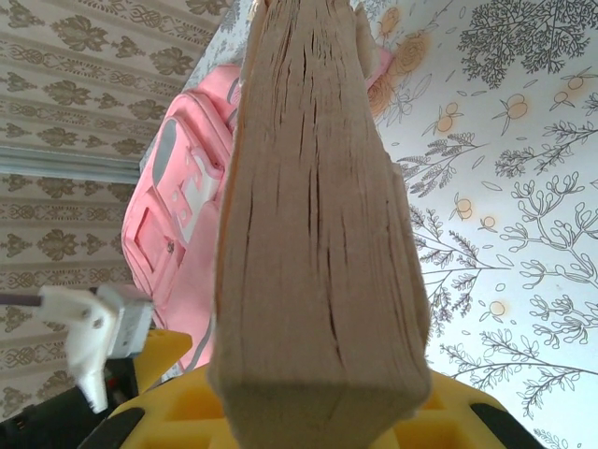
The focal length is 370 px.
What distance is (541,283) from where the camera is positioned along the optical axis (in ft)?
0.688

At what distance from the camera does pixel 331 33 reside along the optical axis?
0.082 metres

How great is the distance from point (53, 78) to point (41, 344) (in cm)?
47.9

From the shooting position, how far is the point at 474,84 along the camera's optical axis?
0.242 meters

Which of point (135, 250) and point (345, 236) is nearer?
point (345, 236)

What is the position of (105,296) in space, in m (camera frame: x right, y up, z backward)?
(-0.131, -0.048, -0.241)

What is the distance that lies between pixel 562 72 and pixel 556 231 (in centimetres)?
9.0

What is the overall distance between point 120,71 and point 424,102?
0.558 m

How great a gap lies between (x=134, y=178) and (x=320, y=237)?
36.65 inches

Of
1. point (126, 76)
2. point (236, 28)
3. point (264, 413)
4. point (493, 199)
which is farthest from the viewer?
point (126, 76)

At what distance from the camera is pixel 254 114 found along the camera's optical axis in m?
0.071

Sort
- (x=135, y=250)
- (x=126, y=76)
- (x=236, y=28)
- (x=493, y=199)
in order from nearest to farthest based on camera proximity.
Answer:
(x=493, y=199)
(x=236, y=28)
(x=135, y=250)
(x=126, y=76)

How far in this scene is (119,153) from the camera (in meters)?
0.841

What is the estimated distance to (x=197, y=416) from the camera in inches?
2.48

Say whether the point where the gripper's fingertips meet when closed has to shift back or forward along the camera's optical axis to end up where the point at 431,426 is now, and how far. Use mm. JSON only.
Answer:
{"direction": "back", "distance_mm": 35}

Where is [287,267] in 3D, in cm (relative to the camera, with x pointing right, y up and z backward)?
(-0.2, -0.7, -5.7)

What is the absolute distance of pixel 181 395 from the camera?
2.65 inches

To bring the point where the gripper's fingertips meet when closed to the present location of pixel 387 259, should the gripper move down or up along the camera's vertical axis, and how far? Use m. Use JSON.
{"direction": "up", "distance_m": 0.030}

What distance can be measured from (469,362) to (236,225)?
0.777ft

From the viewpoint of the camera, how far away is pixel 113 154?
0.836 metres

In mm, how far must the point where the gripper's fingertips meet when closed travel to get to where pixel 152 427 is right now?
44

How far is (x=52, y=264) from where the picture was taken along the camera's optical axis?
73.0 centimetres

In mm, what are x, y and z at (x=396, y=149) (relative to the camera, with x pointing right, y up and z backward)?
(75, 59, -289)

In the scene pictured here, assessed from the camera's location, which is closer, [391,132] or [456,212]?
[456,212]

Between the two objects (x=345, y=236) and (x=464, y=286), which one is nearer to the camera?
(x=345, y=236)

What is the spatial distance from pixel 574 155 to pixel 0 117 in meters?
0.843

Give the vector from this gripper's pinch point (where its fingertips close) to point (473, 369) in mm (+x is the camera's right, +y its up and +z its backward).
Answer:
(112, -61, -146)
